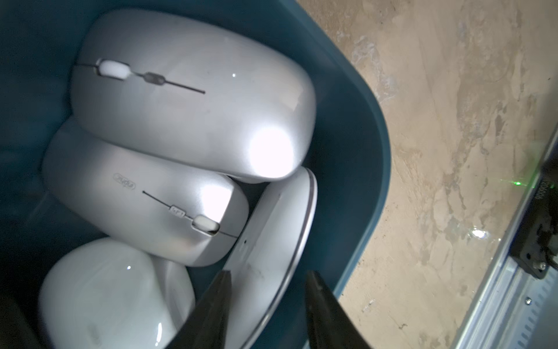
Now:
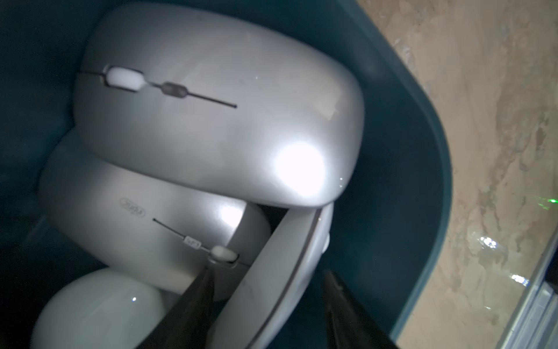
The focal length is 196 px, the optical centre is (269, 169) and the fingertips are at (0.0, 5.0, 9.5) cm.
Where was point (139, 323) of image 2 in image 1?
[136, 287]
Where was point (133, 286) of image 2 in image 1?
[129, 254]
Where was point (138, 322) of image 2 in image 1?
[135, 286]
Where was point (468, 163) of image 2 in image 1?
[431, 148]
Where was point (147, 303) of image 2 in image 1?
[142, 268]
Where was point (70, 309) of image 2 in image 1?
[74, 272]
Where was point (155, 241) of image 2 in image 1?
[146, 212]
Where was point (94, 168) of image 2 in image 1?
[91, 149]
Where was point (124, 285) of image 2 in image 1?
[121, 253]
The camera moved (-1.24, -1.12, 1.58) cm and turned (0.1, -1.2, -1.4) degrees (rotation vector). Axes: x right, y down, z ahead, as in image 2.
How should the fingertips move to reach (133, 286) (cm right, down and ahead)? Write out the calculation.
Same point in image 1: (129, 254)
Lens distortion: small
Without the rotation = (129, 254) rotated by (-0.1, 1.2, 1.4) degrees = (133, 250)
Disparity in y = 250 - 286 = -36 px
Pixels from centre = 250 - 169 = 81 px
Depth = (focal length * move down - pixels from centre * move ahead) / disparity = (196 * (-1.12) - 81 * 1.58) / (-36) = (-219.52 - 127.98) / (-36) = -347.5 / (-36) = 9.7 cm
Right of the camera: about -6.8 cm
Down from the camera: about 5.5 cm
From the fingertips = (right, down, depth) - fingertips = (-6.8, 5.5, 9.7) - (0.0, 5.0, 9.5) = (-6.8, 0.5, 0.2) cm
Is that point where the fingertips would close? no
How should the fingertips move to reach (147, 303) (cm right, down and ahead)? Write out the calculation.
Same point in image 1: (142, 268)
Lens distortion: small
Without the rotation = (142, 268) rotated by (-0.1, 1.2, 1.4) degrees = (145, 264)
Disparity in y = 264 - 303 = -39 px
Pixels from centre = 264 - 169 = 95 px
Depth = (focal length * move down - pixels from centre * move ahead) / disparity = (196 * (-1.12) - 95 * 1.58) / (-39) = (-219.52 - 150.1) / (-39) = -369.62 / (-39) = 9.5 cm
Right of the camera: about -5.9 cm
Down from the camera: about 6.1 cm
From the fingertips = (right, down, depth) - fingertips = (-5.9, 6.1, 9.5) - (0.0, 5.0, 9.5) = (-5.9, 1.1, 0.0) cm
Is that point where the fingertips would close? no
